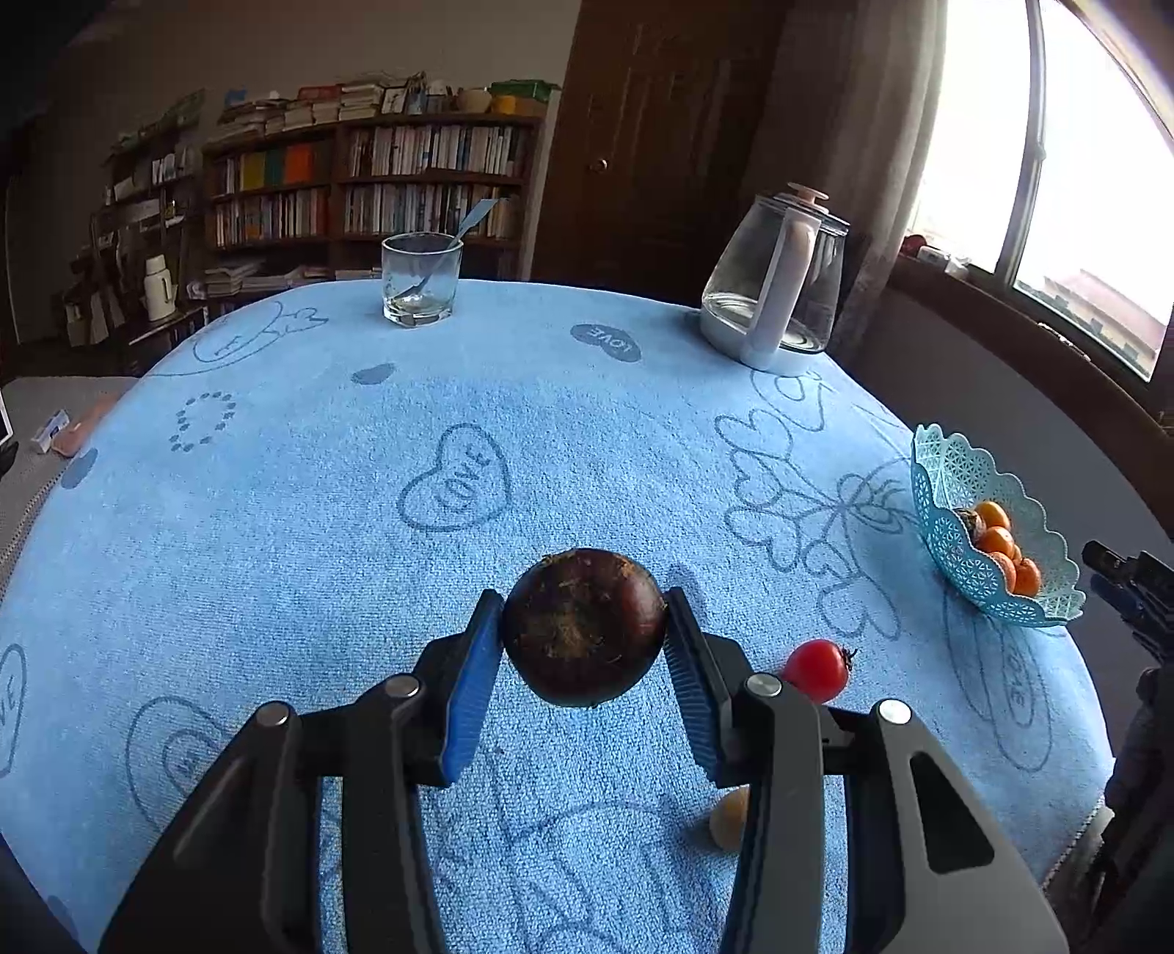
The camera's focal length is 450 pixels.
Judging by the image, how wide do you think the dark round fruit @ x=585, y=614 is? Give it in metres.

About 0.041 m across.

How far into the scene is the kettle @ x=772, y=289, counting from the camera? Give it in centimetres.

It's about 34.9 cm away.

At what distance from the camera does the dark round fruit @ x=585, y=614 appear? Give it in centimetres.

The depth is 10.4 cm.

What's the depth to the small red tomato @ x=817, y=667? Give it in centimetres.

15.9 cm.

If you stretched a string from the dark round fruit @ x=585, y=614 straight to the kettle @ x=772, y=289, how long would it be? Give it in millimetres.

360 mm

